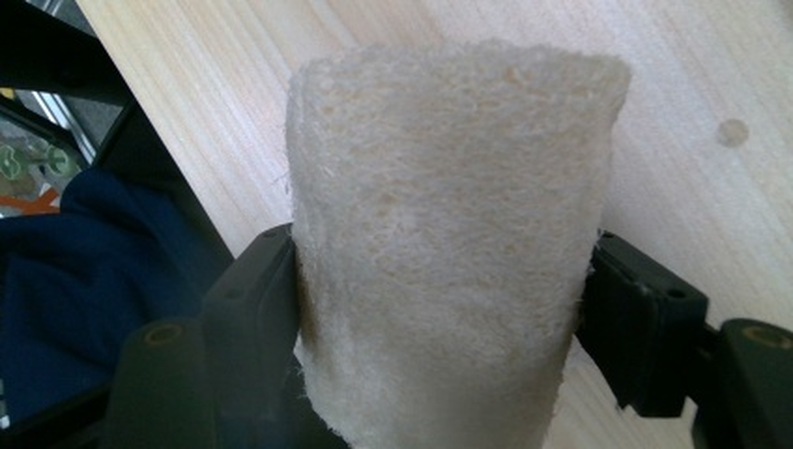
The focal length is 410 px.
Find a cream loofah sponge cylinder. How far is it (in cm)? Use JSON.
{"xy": [447, 139], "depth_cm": 6.0}
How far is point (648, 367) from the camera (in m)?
0.068
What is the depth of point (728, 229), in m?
0.100
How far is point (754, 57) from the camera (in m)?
0.092
